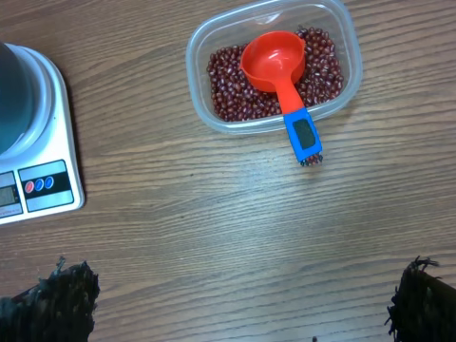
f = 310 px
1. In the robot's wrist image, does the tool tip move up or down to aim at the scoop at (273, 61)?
up
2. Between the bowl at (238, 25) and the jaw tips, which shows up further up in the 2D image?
the bowl at (238, 25)
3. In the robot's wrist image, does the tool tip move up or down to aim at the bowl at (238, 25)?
up
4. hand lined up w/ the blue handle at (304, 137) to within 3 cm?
no
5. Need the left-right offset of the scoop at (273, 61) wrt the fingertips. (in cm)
right: 2.3 cm
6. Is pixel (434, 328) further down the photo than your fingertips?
yes
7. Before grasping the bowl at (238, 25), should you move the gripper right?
no
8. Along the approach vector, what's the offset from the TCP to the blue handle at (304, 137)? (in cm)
17.5 cm
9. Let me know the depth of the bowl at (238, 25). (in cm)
30.3 cm
